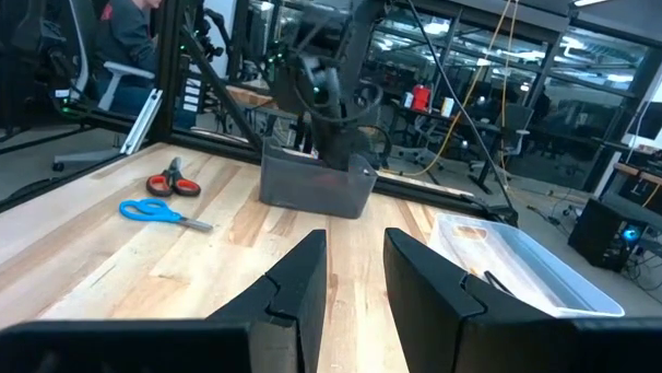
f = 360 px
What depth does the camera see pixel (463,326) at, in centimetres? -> 6.2 centimetres.
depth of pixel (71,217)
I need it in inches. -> 16.5 inches.
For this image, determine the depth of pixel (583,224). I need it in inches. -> 121.0 inches.
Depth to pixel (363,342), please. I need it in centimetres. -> 34.3 centimetres.
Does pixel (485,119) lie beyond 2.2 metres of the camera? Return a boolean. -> True
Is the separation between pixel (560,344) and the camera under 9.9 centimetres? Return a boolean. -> True
